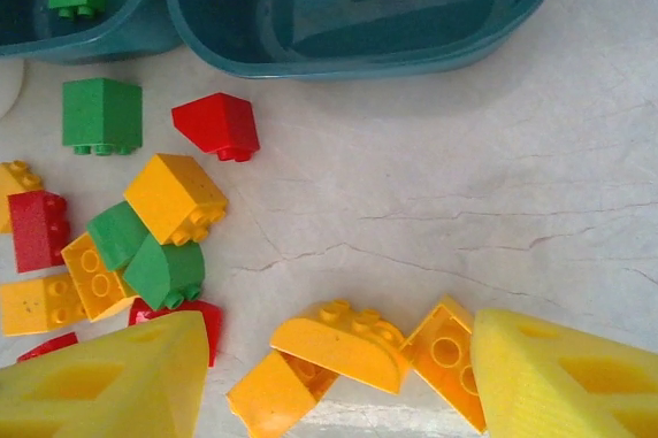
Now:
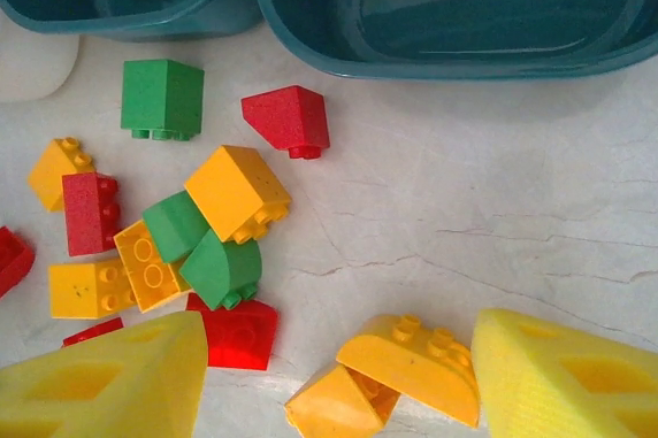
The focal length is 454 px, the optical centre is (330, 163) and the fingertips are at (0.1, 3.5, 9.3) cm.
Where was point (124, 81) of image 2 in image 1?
[64, 101]
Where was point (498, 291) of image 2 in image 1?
[418, 269]
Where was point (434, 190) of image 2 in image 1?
[355, 181]
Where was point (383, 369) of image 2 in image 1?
[312, 349]
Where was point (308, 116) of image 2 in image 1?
[235, 121]
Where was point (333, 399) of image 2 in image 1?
[270, 384]
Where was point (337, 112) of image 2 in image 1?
[264, 116]
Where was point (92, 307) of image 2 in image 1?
[43, 321]
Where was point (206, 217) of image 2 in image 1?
[145, 223]
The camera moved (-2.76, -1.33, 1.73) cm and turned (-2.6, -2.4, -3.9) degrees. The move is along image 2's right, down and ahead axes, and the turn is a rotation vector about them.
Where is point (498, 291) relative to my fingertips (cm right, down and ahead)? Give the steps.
In image 1: (418, 269)
Lens distortion: small
With the camera's turn undone = (418, 269) rotated by (2.6, 2.4, 3.9) degrees = (430, 255)
Disparity in x = 430 - 498 = -68 px
Pixels from centre = 430 - 330 = 100 px
Depth = (focal length * move right - pixels from centre * move ahead) / disparity = (454 * (-2.76) - 100 * 1.73) / (-68) = (-1253.04 - 173) / (-68) = -1426.04 / (-68) = 21.0 cm
Right of the camera = (x - centre x) * depth / focal length = (498 - 330) * 21.0 / 454 = 7.8 cm
Down from the camera = (y - centre y) * depth / focal length = (291 - 163) * 21.0 / 454 = 5.9 cm
From the fingertips = (right, down, depth) - fingertips = (7.8, 5.9, 21.0) - (0.1, 3.5, 9.3) = (7.7, 2.4, 11.7) cm
Between the fingers? no
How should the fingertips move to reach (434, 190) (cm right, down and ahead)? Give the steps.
In image 1: (355, 181)
Lens distortion: small
With the camera's turn undone = (355, 181) rotated by (2.6, 2.4, 3.9) degrees = (374, 163)
Disparity in x = 374 - 434 = -60 px
Pixels from centre = 374 - 330 = 44 px
Depth = (focal length * move right - pixels from centre * move ahead) / disparity = (454 * (-2.76) - 44 * 1.73) / (-60) = (-1253.04 - 76.12) / (-60) = -1329.16 / (-60) = 22.2 cm
Right of the camera = (x - centre x) * depth / focal length = (434 - 330) * 22.2 / 454 = 5.1 cm
Down from the camera = (y - centre y) * depth / focal length = (190 - 163) * 22.2 / 454 = 1.3 cm
From the fingertips = (right, down, depth) - fingertips = (5.1, 1.3, 22.2) - (0.1, 3.5, 9.3) = (5.0, -2.2, 12.9) cm
Between the fingers? no
